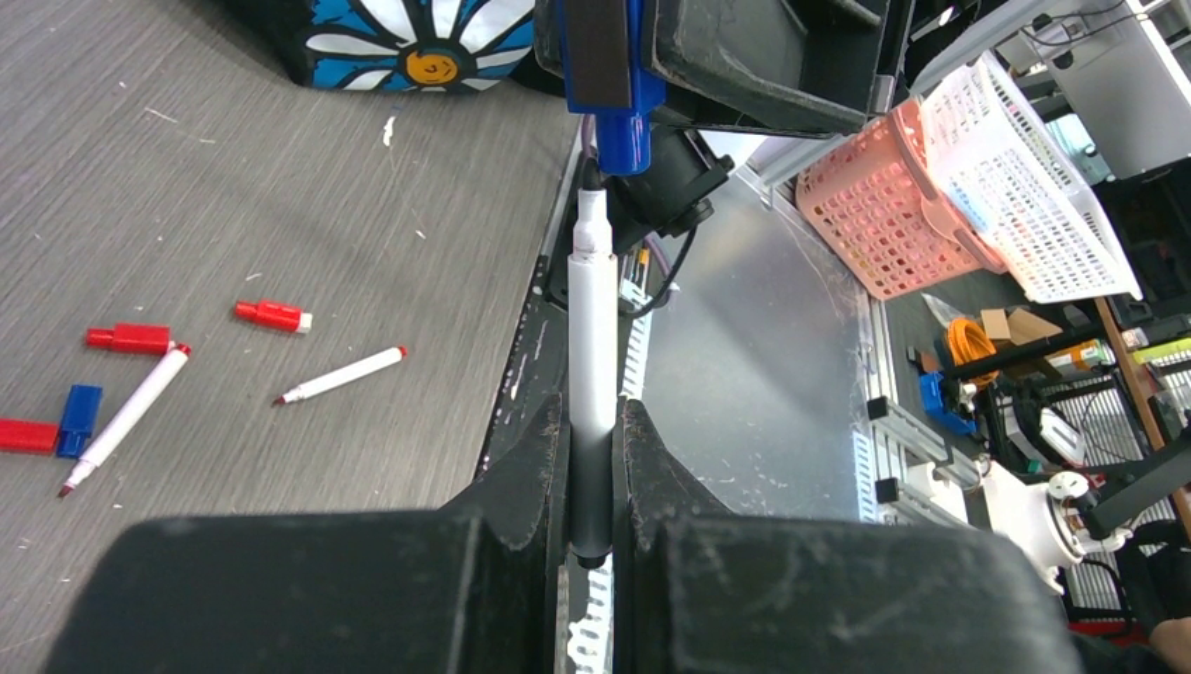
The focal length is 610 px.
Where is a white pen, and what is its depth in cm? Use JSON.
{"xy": [391, 357], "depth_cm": 39.5}
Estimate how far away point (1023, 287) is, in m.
0.833
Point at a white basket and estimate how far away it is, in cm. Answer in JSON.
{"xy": [1006, 176], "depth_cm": 72.4}
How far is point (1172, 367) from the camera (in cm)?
253.4
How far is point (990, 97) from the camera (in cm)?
69.9
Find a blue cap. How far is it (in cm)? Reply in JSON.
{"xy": [80, 413], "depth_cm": 28.1}
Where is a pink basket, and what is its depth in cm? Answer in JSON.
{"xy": [874, 207], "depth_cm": 81.7}
